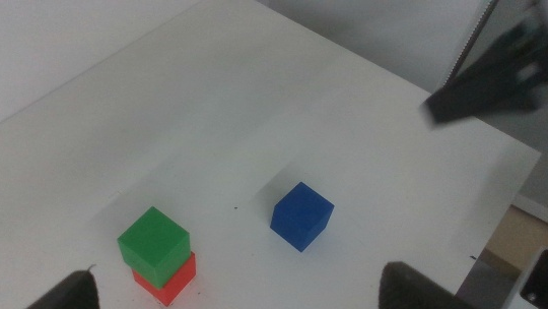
- Tell me how wide the green cube at (154, 242) is.
(a) 4 centimetres
(b) 6 centimetres
- (b) 6 centimetres
- Along the viewing direction, how far away is the green cube at (154, 242)?
(a) 44 centimetres
(b) 29 centimetres
- (a) 44 centimetres
